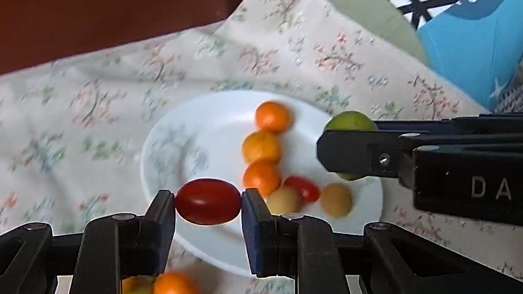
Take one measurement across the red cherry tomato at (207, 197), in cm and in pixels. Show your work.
Physical size ≈ 1.8 cm
Edges: (207, 178), (207, 224)
Size in the image = 224 - 178 = 46 px
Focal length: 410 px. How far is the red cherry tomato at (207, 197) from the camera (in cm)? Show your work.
Distance = focal length * physical size / size in the image = 410 * 1.8 / 46 = 16.0 cm
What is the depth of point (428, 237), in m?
0.302
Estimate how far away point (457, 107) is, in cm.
33.4
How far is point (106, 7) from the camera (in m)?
0.402
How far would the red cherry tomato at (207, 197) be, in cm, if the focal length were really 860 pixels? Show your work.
Distance = focal length * physical size / size in the image = 860 * 1.8 / 46 = 33.7 cm
